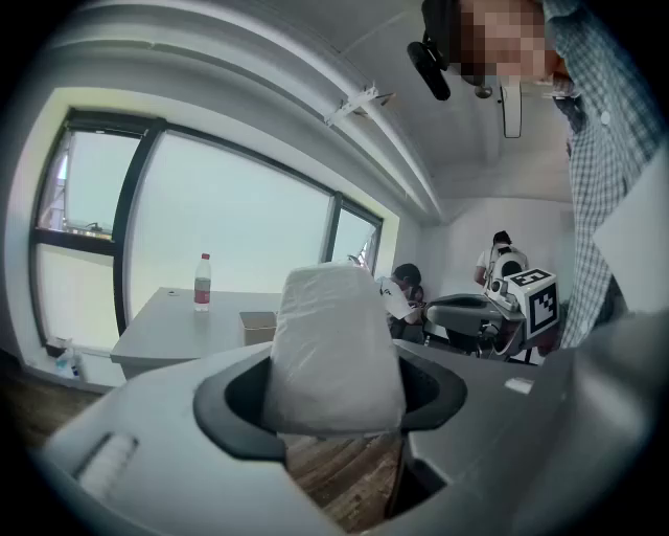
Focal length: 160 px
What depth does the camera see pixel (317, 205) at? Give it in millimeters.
Its depth is about 1562 mm.

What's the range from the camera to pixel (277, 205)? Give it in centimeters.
That's 128.5 cm.

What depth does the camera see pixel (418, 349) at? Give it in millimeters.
Somewhere near 79 mm.

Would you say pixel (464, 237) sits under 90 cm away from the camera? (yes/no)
no

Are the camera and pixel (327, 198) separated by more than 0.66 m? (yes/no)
yes

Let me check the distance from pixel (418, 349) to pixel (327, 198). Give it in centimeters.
Roughly 174.8 cm.

